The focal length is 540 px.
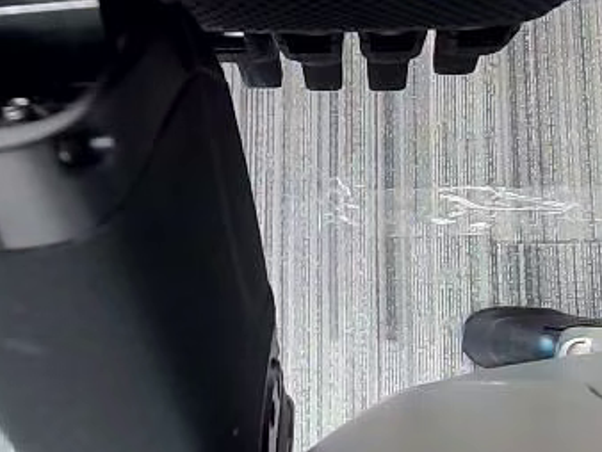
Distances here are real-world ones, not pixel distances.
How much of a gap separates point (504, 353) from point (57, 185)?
1.752ft

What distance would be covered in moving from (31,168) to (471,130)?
22.35 inches

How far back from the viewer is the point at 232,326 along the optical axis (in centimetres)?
6.7

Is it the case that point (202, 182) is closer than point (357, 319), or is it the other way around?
point (202, 182)

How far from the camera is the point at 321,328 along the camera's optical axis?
0.61 metres

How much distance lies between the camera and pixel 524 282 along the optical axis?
545 mm

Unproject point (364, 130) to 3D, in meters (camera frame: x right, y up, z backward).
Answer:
(0.073, 0.110, -0.605)

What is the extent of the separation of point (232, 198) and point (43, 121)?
0.03 meters

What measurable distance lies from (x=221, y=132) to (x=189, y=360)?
0.086 ft

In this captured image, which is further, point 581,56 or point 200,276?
point 581,56

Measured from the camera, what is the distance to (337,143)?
615mm

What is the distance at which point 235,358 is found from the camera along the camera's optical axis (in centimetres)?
6.8

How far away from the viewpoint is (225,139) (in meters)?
0.07

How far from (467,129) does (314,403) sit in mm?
345

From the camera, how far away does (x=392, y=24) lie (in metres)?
0.07

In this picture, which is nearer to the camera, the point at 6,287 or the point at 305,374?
the point at 6,287

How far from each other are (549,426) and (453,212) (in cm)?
50.0

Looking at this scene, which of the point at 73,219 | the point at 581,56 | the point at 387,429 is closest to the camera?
the point at 73,219

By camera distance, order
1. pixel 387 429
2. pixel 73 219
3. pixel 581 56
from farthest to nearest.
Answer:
pixel 581 56 > pixel 387 429 > pixel 73 219

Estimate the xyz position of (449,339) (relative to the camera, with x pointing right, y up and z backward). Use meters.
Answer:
(0.156, -0.117, -0.567)

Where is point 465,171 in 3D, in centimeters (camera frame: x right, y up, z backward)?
(17.8, 5.9, -56.6)

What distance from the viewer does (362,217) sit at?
1.976 ft

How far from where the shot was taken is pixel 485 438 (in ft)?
0.27
